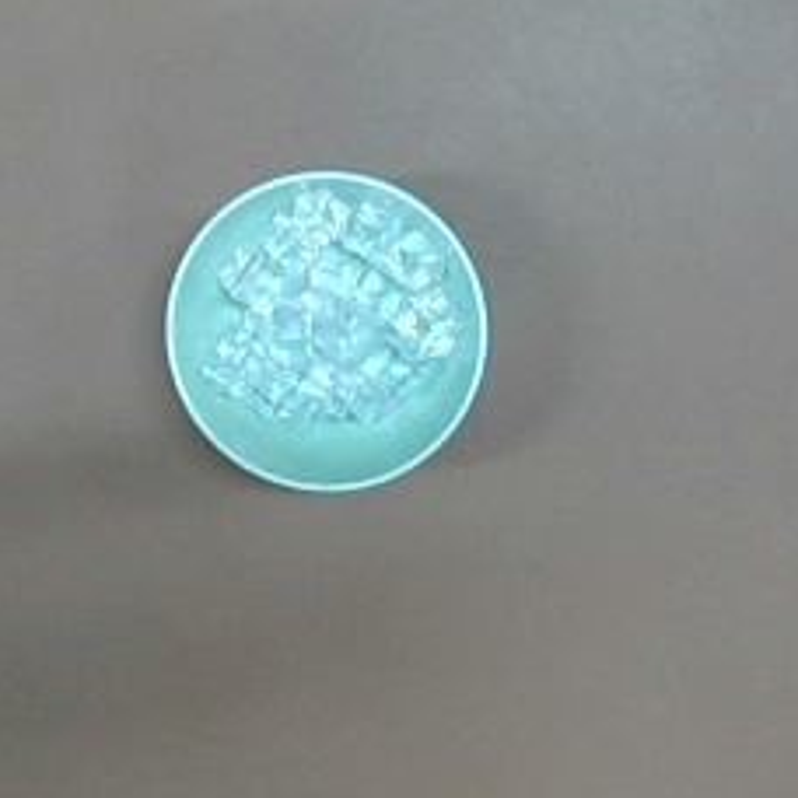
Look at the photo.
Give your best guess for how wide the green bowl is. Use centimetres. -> 13.7
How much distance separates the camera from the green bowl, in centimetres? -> 59.6
